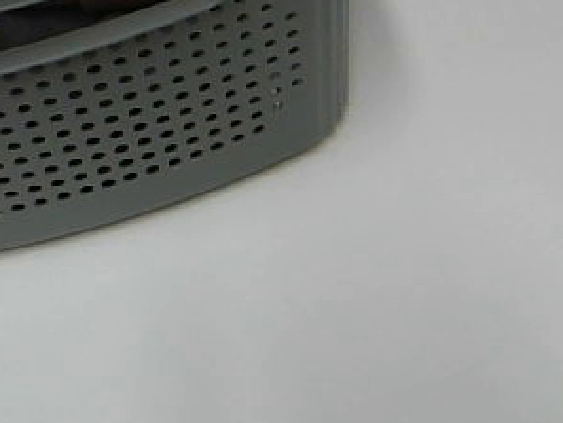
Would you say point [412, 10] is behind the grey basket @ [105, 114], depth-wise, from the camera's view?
yes
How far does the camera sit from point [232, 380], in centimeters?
approx. 39.5 cm
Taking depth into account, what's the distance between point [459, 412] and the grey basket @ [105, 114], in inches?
approx. 7.2 in
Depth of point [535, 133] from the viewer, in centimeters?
approx. 45.6 cm
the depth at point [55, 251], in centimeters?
approx. 43.8 cm
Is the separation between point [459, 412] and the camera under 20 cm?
no
